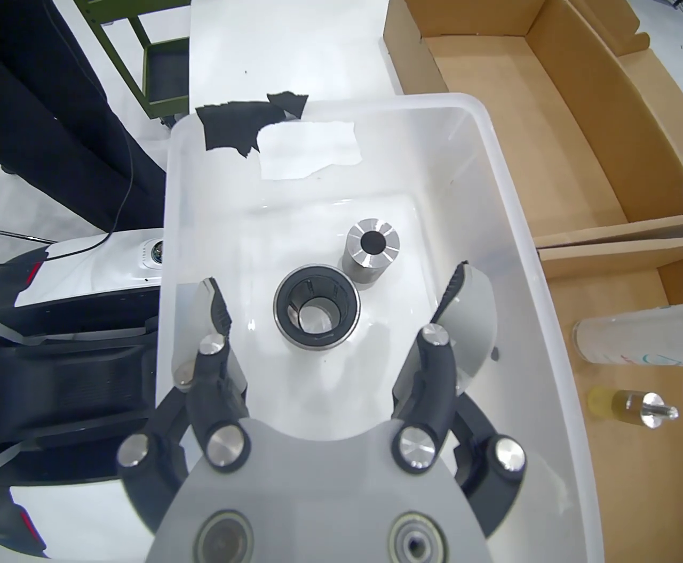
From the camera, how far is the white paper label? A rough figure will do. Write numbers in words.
eighteen centimetres
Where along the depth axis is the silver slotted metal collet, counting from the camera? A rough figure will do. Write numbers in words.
eighteen centimetres
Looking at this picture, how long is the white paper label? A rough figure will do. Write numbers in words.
seven centimetres
